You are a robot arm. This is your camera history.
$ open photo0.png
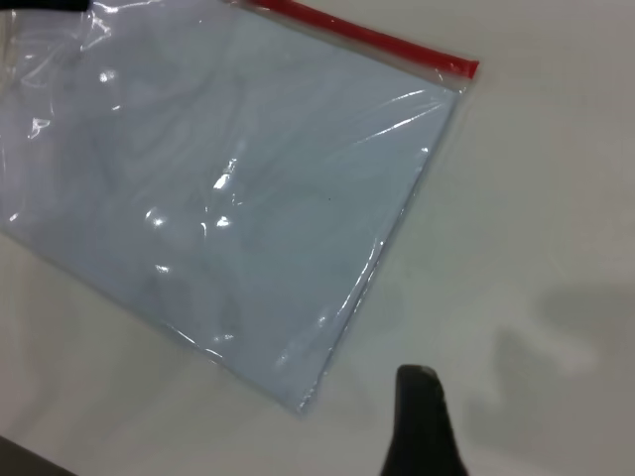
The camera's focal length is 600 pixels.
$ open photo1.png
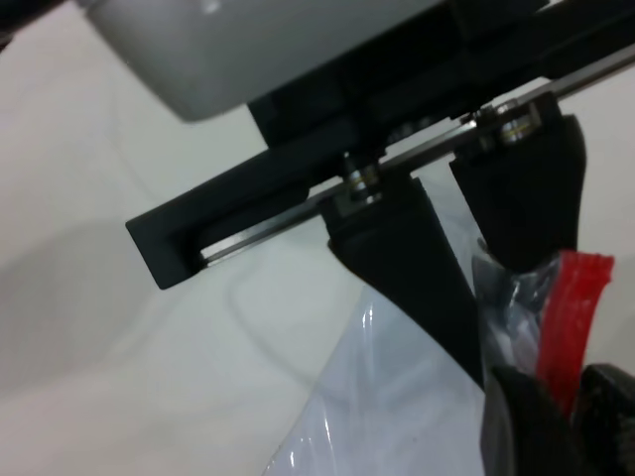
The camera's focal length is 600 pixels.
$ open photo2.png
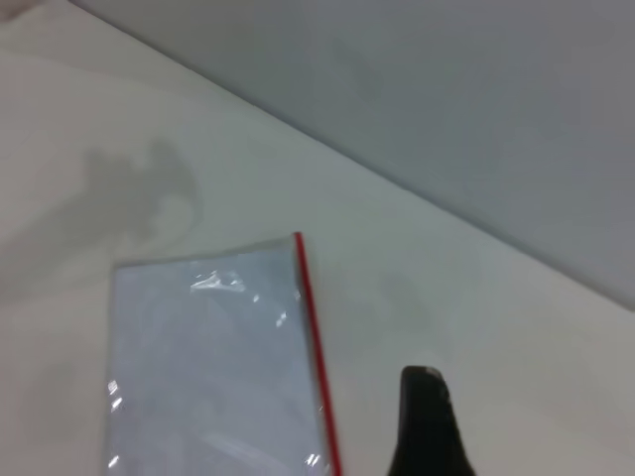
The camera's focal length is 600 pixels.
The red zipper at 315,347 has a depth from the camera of 68.2 cm.
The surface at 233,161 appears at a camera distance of 82.3 cm.
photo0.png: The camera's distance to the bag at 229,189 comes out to 40.5 cm.
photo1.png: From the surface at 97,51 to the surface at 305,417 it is 39.2 cm.
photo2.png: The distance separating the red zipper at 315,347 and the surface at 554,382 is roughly 26.8 cm.
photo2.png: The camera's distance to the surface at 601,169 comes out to 59.5 cm.
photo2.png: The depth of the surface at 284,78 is 77.8 cm.
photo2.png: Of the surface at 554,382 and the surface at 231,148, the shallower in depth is the surface at 554,382.
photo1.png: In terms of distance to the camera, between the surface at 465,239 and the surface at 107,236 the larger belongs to the surface at 107,236.
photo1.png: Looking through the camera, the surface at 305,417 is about 32.9 cm away.
